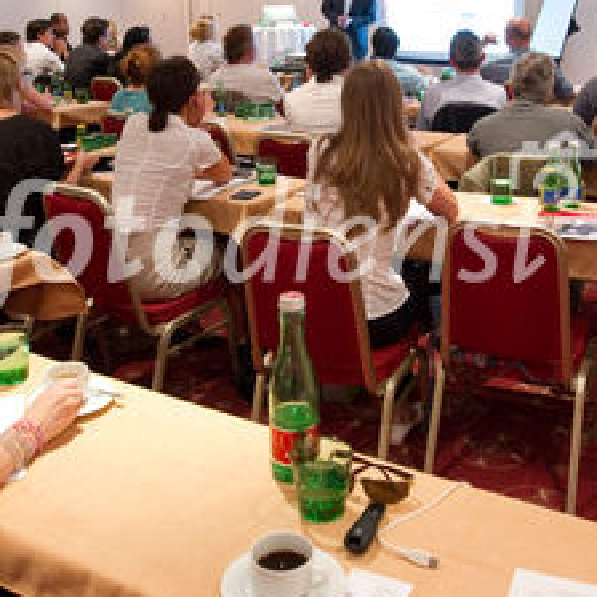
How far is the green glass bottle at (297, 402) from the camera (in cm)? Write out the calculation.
Edge pixels: (292, 291), (292, 489)
Physical span ≈ 35.7 cm
Span in pixels = 489 - 291 = 198 px
Focal length ≈ 860 px
Distance from the camera = focal length · physical span / span in pixels = 860 · 35.7 / 198 = 155.1 cm
